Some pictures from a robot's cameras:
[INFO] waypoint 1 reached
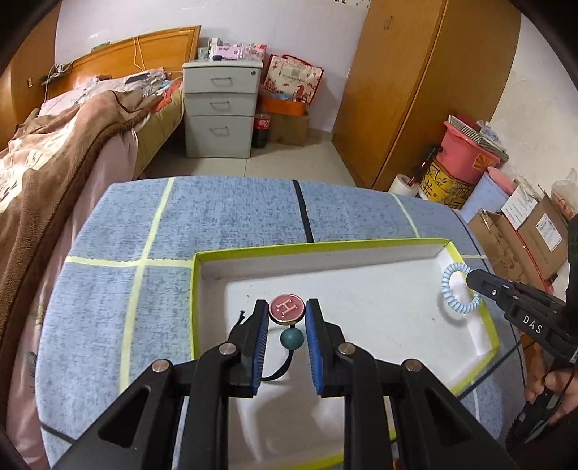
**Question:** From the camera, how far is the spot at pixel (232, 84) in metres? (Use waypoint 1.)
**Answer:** 0.849

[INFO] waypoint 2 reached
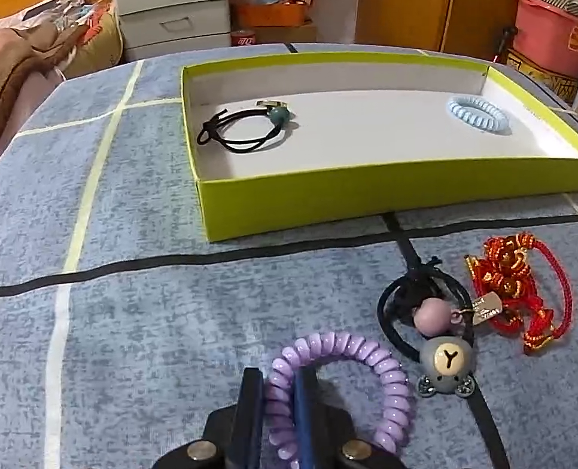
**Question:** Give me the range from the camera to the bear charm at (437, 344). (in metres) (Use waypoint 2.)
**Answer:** 0.120

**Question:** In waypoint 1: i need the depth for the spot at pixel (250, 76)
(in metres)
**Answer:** 0.825

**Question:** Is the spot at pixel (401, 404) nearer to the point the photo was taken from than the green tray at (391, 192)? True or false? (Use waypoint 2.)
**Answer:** True.

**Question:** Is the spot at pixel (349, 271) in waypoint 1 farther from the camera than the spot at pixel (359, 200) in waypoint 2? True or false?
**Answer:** True.

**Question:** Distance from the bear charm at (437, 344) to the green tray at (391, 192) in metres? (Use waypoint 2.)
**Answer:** 0.076

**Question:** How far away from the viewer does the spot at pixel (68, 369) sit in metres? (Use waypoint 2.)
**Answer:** 0.117

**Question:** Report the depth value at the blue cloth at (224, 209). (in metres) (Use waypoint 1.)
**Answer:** 0.223

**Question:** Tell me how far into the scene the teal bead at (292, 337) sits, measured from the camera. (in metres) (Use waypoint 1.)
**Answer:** 0.113

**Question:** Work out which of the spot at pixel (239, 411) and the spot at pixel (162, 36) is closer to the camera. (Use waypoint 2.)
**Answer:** spot at pixel (239, 411)

